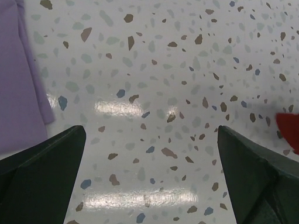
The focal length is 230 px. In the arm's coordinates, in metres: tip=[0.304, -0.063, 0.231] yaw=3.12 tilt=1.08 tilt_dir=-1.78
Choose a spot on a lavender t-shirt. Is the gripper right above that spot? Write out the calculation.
Lavender t-shirt: at (1, 67)
Going straight down, the gripper lands at: (108, 135)
Gap right in the image ≈ -0.147 m
Gap up in the image ≈ 0.086 m
Image right, in the arm's axes = (cos(yaw), sin(yaw)) = (cos(3.12), sin(3.12)) = (-1.000, 0.022)
Image up, in the arm's axes = (-sin(yaw), cos(yaw)) = (-0.022, -1.000)
Move = gap right · image right + gap up · image up = -0.147 · (-1.000, 0.022) + 0.086 · (-0.022, -1.000) = (0.145, -0.089) m
Target = tip + move = (0.304, -0.063) + (0.145, -0.089) = (0.449, -0.152) m
Distance to move = √(0.145² + (-0.089)²) = 0.170 m
Lined up (within 0.02 m)? 0.170 ≥ 0.02, so no
